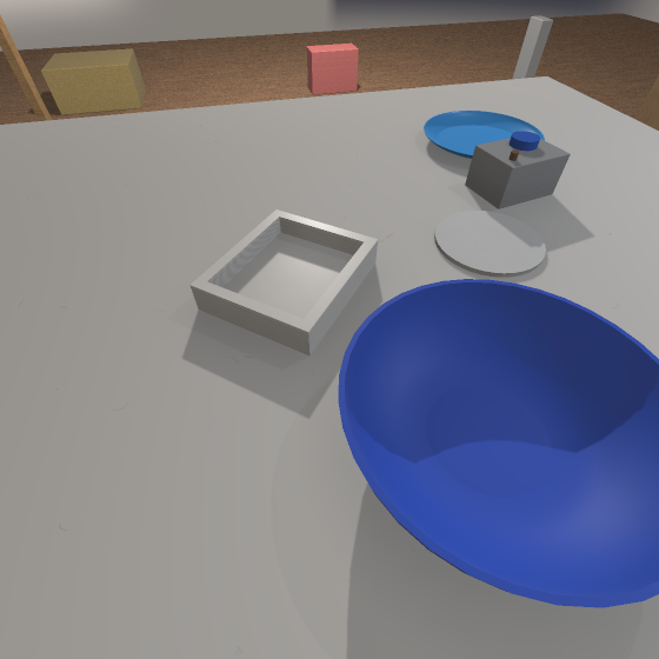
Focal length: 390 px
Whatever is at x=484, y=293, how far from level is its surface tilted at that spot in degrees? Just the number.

73

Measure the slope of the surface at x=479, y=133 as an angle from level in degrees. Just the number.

0

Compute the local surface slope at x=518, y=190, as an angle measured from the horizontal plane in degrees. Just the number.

90

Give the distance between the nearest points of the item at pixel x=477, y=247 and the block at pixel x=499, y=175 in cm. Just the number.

1.4

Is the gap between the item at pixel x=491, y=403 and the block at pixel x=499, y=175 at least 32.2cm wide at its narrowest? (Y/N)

N

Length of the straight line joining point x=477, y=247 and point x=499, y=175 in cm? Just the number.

8.7

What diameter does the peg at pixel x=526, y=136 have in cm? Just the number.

2.6

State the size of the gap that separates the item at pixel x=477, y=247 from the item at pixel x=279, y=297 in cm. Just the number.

5.7

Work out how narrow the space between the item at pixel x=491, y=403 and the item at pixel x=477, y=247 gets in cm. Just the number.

7.2

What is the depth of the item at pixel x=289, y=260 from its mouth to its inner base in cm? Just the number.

1.5

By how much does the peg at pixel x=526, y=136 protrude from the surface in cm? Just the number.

0.8

